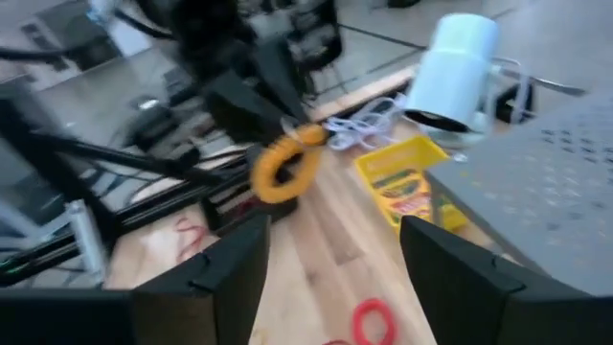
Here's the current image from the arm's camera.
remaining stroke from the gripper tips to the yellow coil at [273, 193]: 9 cm
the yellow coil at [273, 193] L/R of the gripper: left
